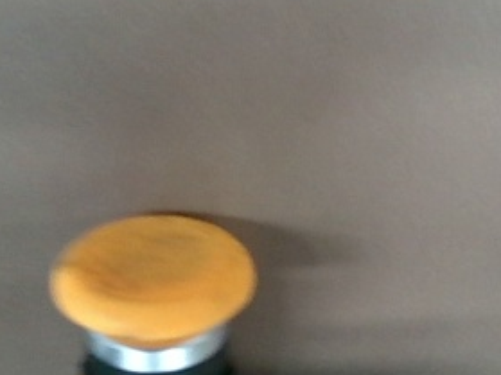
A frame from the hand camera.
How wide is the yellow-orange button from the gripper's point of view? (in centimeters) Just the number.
3.9
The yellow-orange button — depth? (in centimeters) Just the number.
13.0
